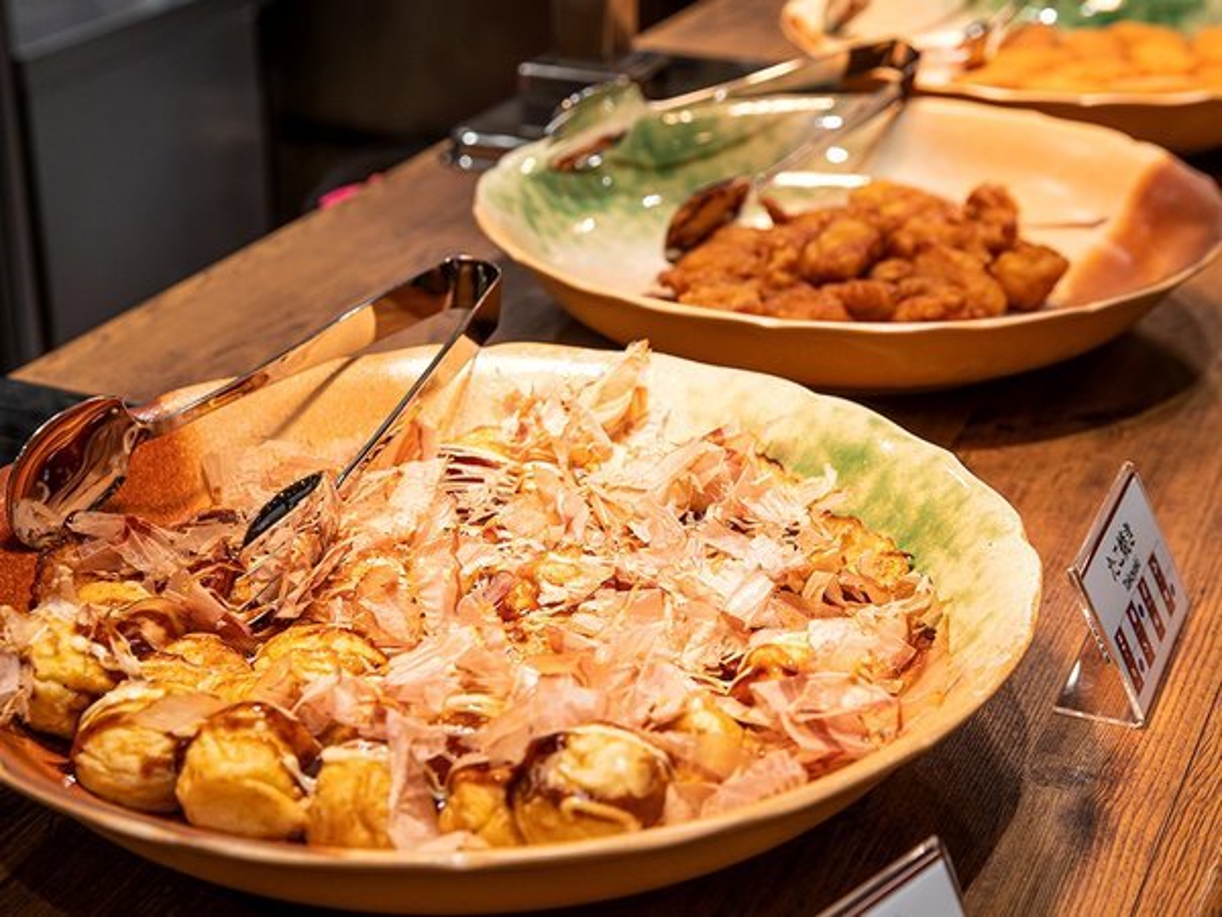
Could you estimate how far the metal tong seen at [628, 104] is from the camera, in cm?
Close to 127.8 cm.

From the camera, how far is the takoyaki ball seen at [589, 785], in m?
The depth is 0.761 m.

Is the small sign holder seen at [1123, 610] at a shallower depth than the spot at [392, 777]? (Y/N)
N

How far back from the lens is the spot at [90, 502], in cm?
Roughly 89.9 cm.

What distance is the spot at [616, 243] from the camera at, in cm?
Estimated at 121.9 cm.

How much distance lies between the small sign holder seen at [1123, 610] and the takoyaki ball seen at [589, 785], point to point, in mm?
They're about 231 mm apart.

